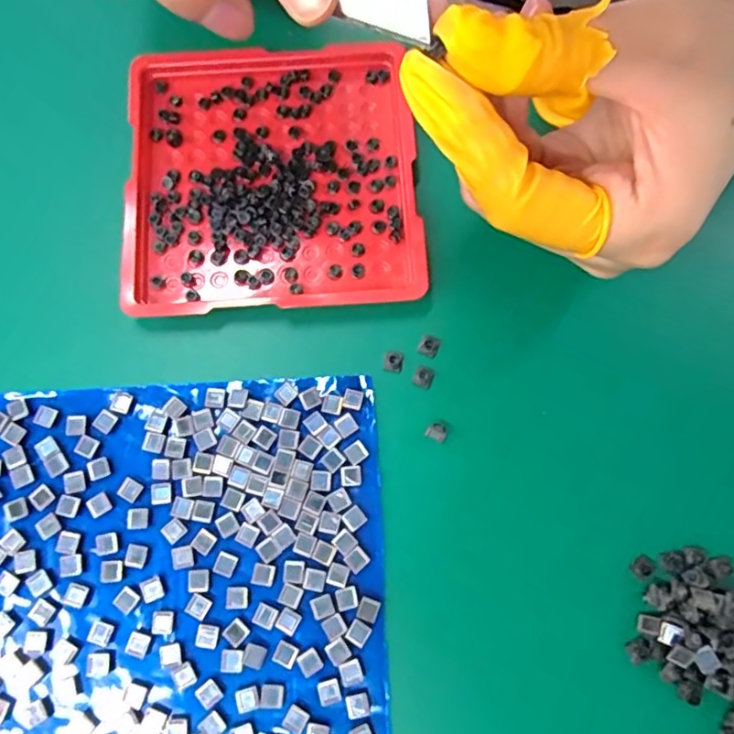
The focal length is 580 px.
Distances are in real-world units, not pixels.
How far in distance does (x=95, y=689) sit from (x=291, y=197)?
16.6 cm

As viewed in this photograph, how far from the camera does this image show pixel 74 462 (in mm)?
182

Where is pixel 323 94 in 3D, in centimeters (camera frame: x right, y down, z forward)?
(-1.6, -10.1, 21.6)

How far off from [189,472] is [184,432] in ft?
0.042

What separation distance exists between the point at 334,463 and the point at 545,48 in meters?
0.126

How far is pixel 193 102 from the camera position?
21.4 centimetres

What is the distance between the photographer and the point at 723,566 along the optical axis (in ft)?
0.575

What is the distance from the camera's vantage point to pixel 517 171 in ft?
0.466

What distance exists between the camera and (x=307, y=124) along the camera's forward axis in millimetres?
213

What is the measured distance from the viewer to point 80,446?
18.3 centimetres

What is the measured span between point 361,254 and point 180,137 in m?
0.080

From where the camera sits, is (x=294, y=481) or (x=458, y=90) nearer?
(x=458, y=90)

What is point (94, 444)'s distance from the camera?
183 millimetres

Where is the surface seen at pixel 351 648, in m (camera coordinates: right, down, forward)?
(-0.004, 0.082, 0.169)

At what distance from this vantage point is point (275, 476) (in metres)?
0.181

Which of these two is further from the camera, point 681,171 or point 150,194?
point 150,194

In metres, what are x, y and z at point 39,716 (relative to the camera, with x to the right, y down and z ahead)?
(-0.093, 0.100, 0.165)

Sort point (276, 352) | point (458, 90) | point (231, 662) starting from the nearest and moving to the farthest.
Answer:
point (458, 90) < point (231, 662) < point (276, 352)

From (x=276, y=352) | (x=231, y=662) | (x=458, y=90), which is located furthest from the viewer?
(x=276, y=352)

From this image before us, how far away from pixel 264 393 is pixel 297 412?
0.013m

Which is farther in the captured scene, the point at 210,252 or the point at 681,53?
the point at 210,252

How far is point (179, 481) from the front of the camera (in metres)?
0.180

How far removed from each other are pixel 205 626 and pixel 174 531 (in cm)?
2.9
